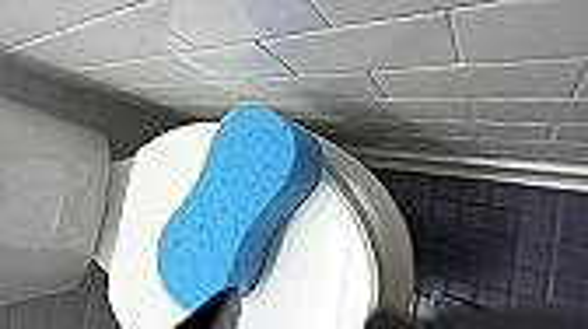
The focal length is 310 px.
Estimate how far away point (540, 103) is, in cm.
28.5
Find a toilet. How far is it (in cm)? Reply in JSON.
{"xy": [89, 204], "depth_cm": 61.1}
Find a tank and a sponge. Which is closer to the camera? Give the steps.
Tank: pixel (54, 152), depth ≈ 57.0 cm
Sponge: pixel (260, 169), depth ≈ 29.8 cm
Depths: 29.8 < 57.0
Answer: sponge
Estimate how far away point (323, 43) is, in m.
0.26
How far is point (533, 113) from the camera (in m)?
0.31
